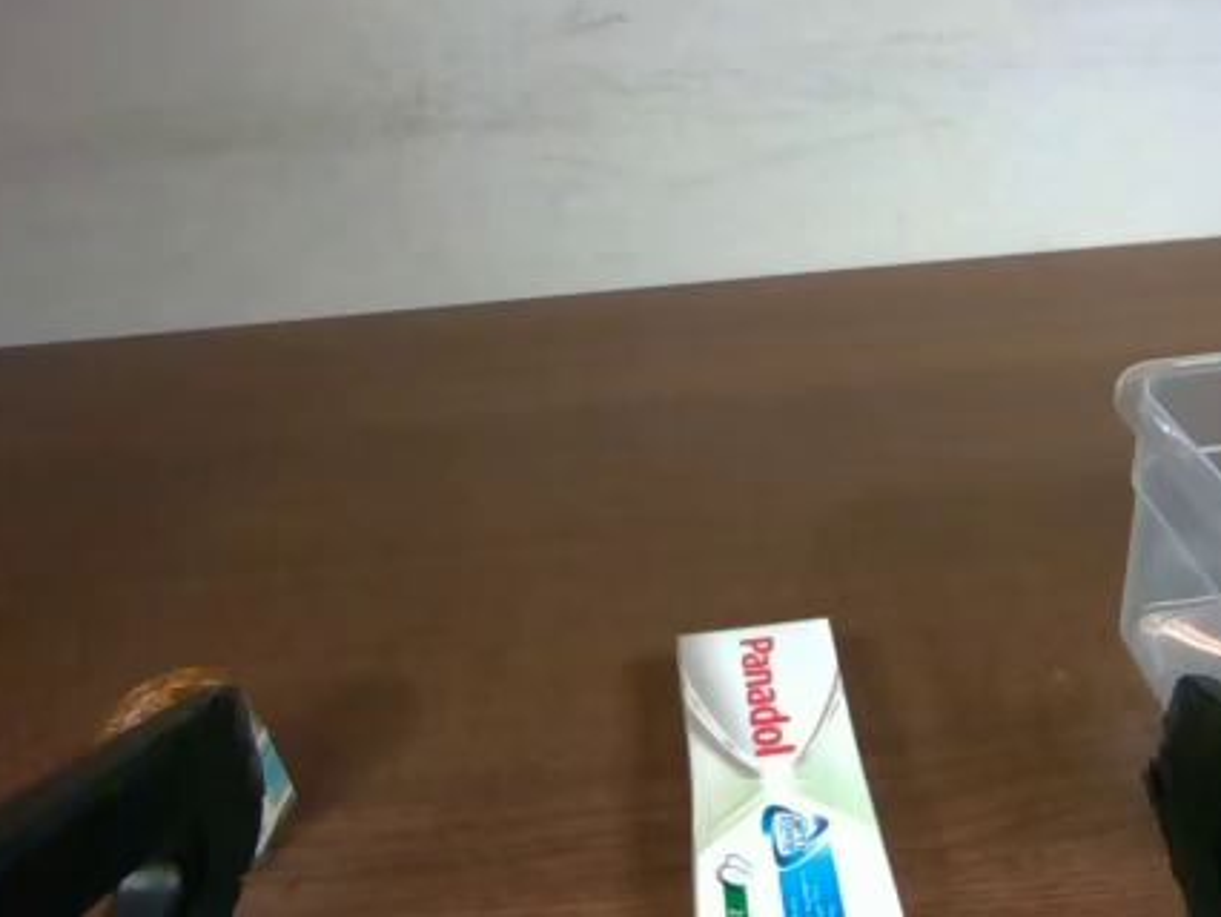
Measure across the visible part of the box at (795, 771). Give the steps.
Actual size ~ 4.6 cm
Edge pixels: (692, 778), (861, 767)
Size in pixels = sqrt((861 - 692)**2 + (778 - 767)**2) = 169 px
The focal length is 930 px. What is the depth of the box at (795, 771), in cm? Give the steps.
Distance = focal length * actual size / size in pixels = 930 * 4.6 / 169 = 25.3 cm
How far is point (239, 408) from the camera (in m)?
0.51
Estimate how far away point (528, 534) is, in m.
0.40
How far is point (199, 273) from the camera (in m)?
0.59
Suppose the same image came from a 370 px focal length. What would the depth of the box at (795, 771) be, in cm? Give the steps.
Distance = focal length * actual size / size in pixels = 370 * 4.6 / 169 = 10.1 cm
